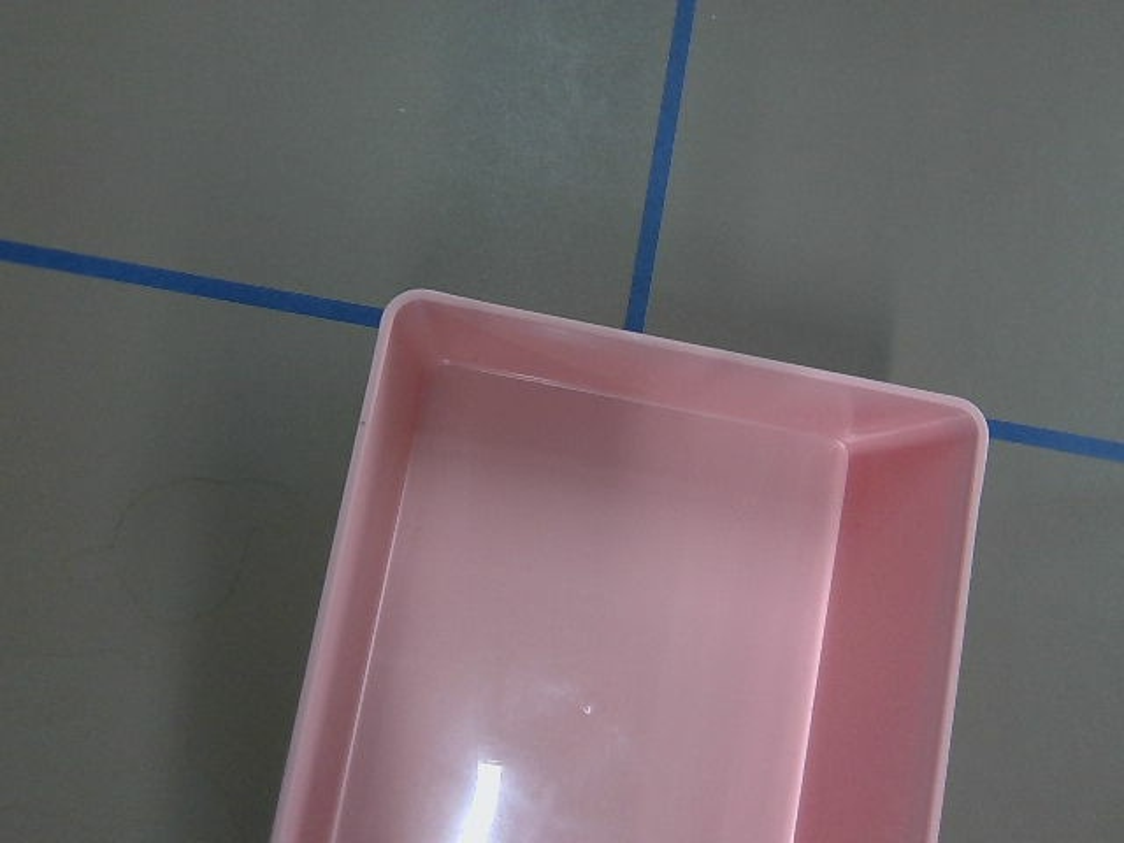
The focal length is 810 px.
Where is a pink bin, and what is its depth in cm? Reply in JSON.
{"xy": [645, 592], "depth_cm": 40.9}
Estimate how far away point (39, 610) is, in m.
0.383
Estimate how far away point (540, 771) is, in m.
0.396
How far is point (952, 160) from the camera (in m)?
0.448
